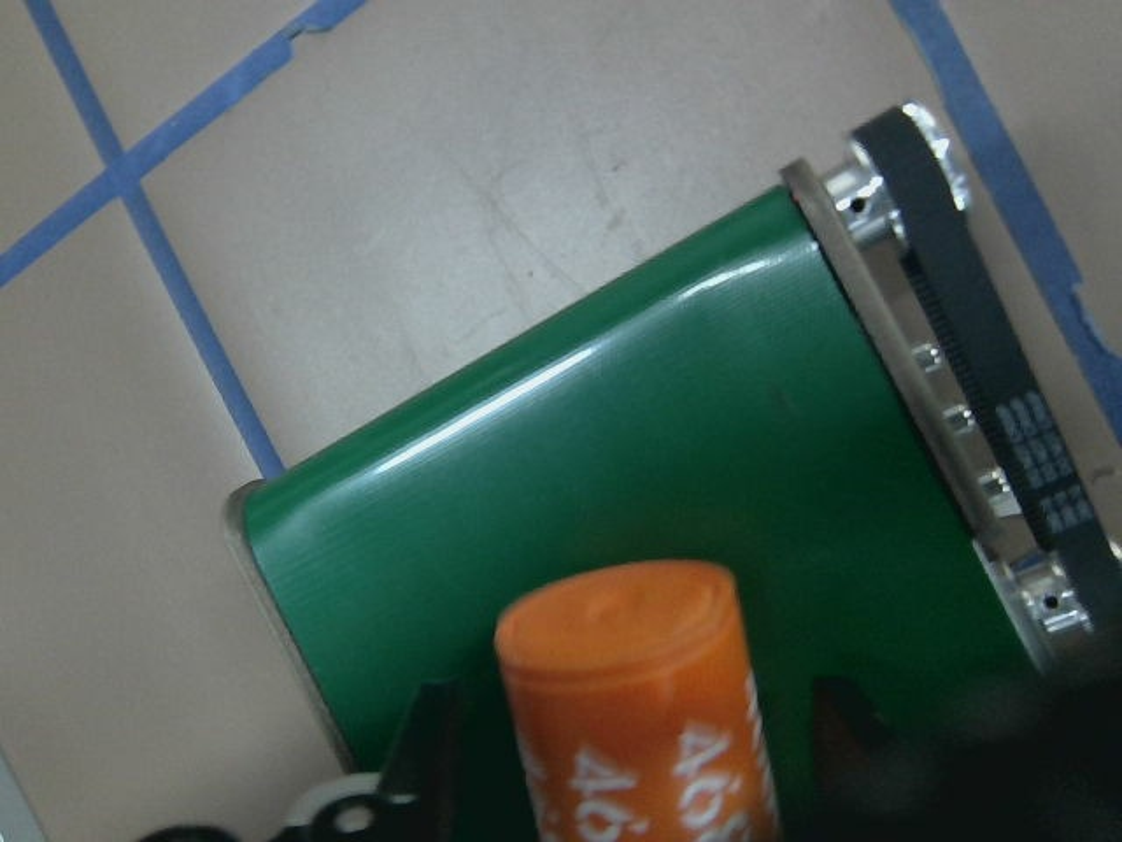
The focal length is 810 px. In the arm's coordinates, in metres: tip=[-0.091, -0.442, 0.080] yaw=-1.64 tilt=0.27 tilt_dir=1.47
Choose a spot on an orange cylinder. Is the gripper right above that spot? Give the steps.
Orange cylinder: pixel (628, 683)
Where the gripper would land: (628, 715)
Error right in the image ≈ 0.005 m
Error up in the image ≈ 0.018 m
Image right, in the arm's axes = (cos(yaw), sin(yaw)) = (cos(-1.64), sin(-1.64)) = (-0.069, -0.998)
Image up, in the arm's axes = (-sin(yaw), cos(yaw)) = (0.998, -0.069)
Move = error right * image right + error up * image up = 0.005 * (-0.069, -0.998) + 0.018 * (0.998, -0.069) = (0.018, -0.006) m
New position = tip + move = (-0.091, -0.442) + (0.018, -0.006) = (-0.073, -0.448) m
Length of the move = sqrt(0.018^2 + (-0.006)^2) = 0.019 m
Lined up (within 0.02 m)? 0.019 < 0.02, so yes
